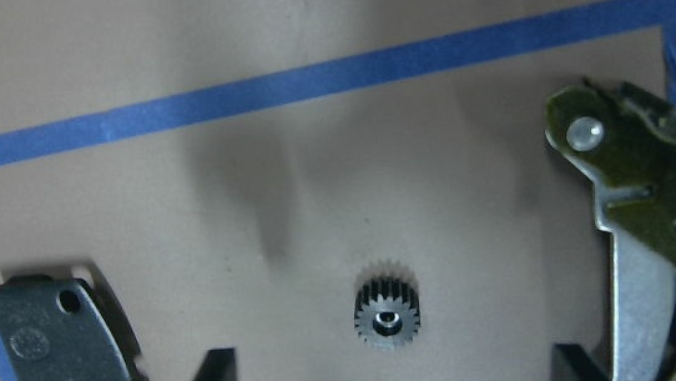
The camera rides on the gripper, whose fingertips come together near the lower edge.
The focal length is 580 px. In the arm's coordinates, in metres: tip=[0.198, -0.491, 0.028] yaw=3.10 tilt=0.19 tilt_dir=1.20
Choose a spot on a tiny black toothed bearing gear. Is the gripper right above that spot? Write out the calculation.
Tiny black toothed bearing gear: at (386, 310)
Where the gripper would land: (390, 312)
Error right in the image ≈ -0.001 m
Error up in the image ≈ 0.000 m
Image right, in the arm's axes = (cos(yaw), sin(yaw)) = (cos(3.10), sin(3.10)) = (-0.999, 0.042)
Image up, in the arm's axes = (-sin(yaw), cos(yaw)) = (-0.042, -0.999)
Move = error right * image right + error up * image up = -0.001 * (-0.999, 0.042) + 0.000 * (-0.042, -0.999) = (0.001, 0.000) m
Goal = tip + move = (0.198, -0.491) + (0.001, 0.000) = (0.199, -0.491) m
Length of the move = sqrt(0.001^2 + 0.000^2) = 0.001 m
Lined up (within 0.02 m)? 0.001 < 0.02, so yes
